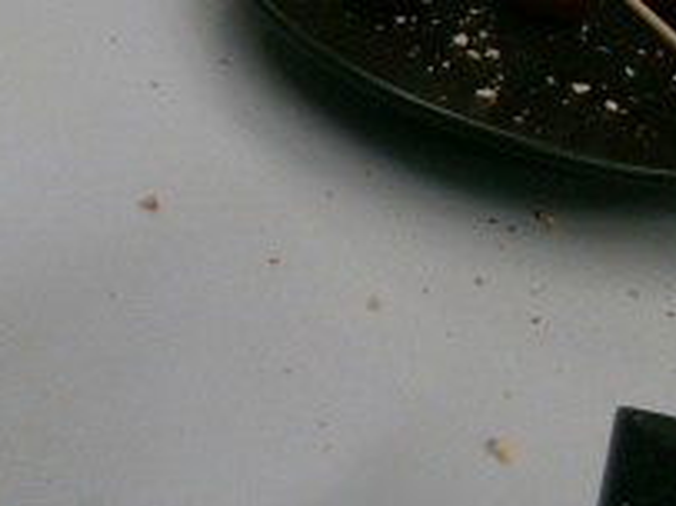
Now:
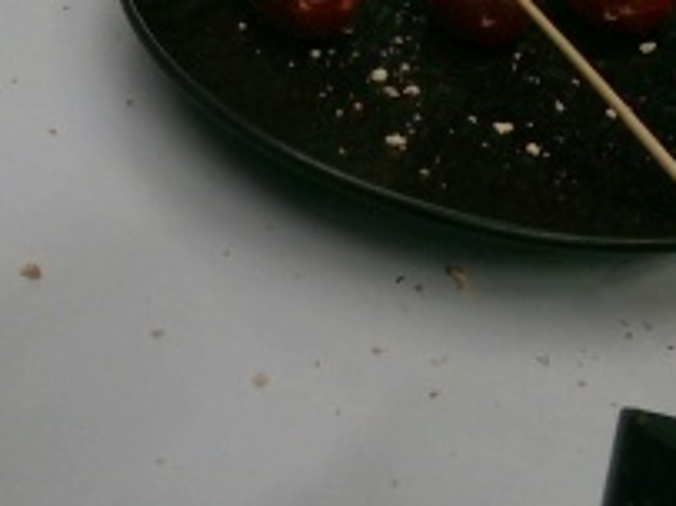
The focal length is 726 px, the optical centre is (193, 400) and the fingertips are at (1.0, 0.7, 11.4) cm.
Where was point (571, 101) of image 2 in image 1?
[639, 68]
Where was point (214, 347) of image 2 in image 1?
[327, 276]
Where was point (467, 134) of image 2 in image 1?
[548, 93]
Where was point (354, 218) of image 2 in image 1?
[443, 167]
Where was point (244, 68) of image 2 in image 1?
[340, 27]
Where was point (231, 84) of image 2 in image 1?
[331, 39]
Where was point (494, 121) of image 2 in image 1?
[571, 82]
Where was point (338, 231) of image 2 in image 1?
[429, 178]
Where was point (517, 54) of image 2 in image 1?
[585, 27]
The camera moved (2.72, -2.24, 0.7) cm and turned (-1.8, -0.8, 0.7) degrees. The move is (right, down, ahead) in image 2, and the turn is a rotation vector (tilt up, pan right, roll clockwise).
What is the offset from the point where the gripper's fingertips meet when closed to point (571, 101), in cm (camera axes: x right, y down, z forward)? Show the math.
Match in image 1: (639, 68)
Lens distortion: small
Without the rotation = (639, 68) rotated by (1.8, 0.8, -0.7) degrees = (656, 31)
Disparity in x = 656 − 571 = 85 px
Pixels from centre = 656 − 193 = 463 px
Depth = (focal length × move right − pixels from centre × move ahead) ÷ disparity = (726 × 2.72 − 463 × 0.7) ÷ 85 = (1974.72 − 324.1) ÷ 85 = 1650.62 ÷ 85 = 19.4 cm
Right of the camera = (x − centre x) × depth ÷ focal length = (571 − 193) × 19.4 ÷ 726 = 10.1 cm
Down from the camera = (y − centre y) × depth ÷ focal length = (101 − 400) × 19.4 ÷ 726 = -8.0 cm
From the fingertips = (right, down, depth) − fingertips = (10.1, -8.0, 19.4) − (1.0, 0.7, 11.4) = (9.1, -8.7, 8.0) cm
Would closing now pinch that exact spot? no
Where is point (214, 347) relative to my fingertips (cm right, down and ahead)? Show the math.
Match in image 1: (327, 276)
Lens distortion: small
Without the rotation = (327, 276) rotated by (1.8, 0.8, -0.7) degrees = (337, 250)
Disparity in x = 337 − 214 = 123 px
Pixels from centre = 337 − 193 = 144 px
Depth = (focal length × move right − pixels from centre × move ahead) ÷ disparity = (726 × 2.72 − 144 × 0.7) ÷ 123 = (1974.72 − 100.8) ÷ 123 = 1873.92 ÷ 123 = 15.2 cm
Right of the camera = (x − centre x) × depth ÷ focal length = (214 − 193) × 15.2 ÷ 726 = 0.4 cm
Down from the camera = (y − centre y) × depth ÷ focal length = (347 − 400) × 15.2 ÷ 726 = -1.1 cm
From the fingertips = (right, down, depth) − fingertips = (0.4, -1.1, 15.2) − (1.0, 0.7, 11.4) = (-0.6, -1.8, 3.8) cm
Would closing now pinch that exact spot? no
